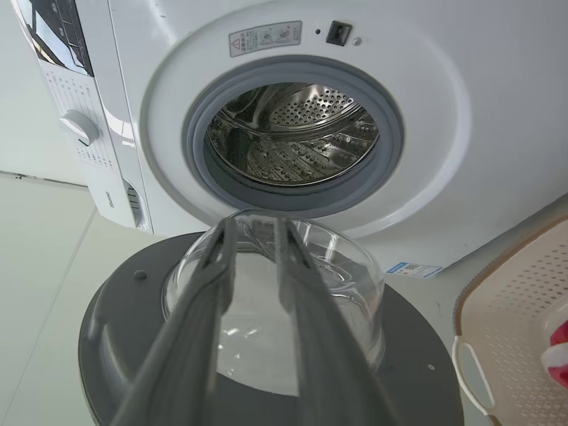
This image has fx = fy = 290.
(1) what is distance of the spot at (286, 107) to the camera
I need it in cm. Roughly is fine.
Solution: around 82 centimetres
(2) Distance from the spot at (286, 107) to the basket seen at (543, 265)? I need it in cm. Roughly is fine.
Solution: around 64 centimetres
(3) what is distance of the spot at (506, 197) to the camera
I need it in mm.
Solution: around 521 millimetres
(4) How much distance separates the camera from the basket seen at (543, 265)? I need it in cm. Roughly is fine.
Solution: around 47 centimetres
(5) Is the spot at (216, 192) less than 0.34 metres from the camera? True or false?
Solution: false
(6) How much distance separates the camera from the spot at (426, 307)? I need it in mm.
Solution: around 830 millimetres
